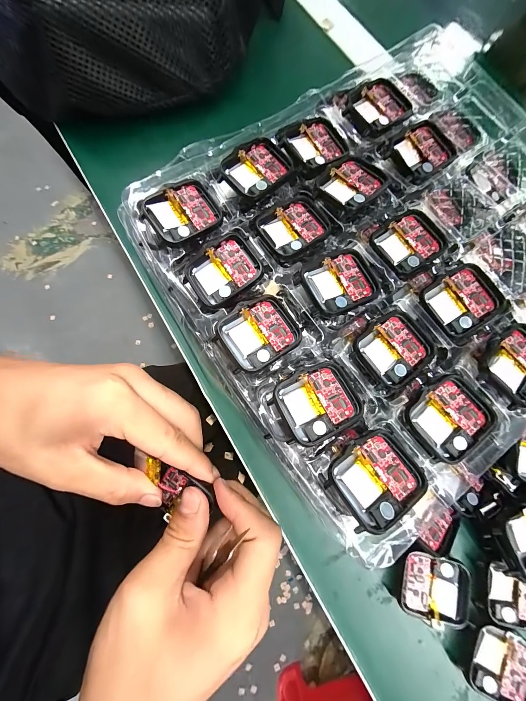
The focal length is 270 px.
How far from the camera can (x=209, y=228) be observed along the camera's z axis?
0.567 feet

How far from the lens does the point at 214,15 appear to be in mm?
219

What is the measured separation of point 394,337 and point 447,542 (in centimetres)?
14.0

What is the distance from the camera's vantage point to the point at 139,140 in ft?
0.875

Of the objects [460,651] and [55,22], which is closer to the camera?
[460,651]

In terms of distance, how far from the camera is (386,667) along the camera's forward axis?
0.556 ft

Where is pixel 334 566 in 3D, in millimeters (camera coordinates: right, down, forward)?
(48, 146, 183)

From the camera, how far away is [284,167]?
0.605 ft

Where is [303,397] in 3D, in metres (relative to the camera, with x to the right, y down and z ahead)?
(0.023, 0.026, 0.151)

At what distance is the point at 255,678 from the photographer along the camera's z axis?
748 mm

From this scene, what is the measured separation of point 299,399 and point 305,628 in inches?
39.48

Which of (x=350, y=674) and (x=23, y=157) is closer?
(x=350, y=674)

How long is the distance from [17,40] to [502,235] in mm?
387

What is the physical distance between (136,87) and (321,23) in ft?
0.743

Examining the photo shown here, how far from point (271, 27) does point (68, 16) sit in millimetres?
202

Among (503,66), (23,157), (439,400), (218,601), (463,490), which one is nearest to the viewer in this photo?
(218,601)

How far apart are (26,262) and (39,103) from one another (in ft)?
3.149

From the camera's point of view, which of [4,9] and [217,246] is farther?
[4,9]

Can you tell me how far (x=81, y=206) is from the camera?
0.990 meters

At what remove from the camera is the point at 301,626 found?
780 millimetres

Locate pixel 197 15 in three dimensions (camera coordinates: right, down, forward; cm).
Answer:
(-5.1, -26.3, 21.2)

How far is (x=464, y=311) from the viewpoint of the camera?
169 millimetres

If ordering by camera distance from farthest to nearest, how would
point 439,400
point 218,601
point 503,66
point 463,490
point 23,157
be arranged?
point 23,157
point 503,66
point 463,490
point 439,400
point 218,601
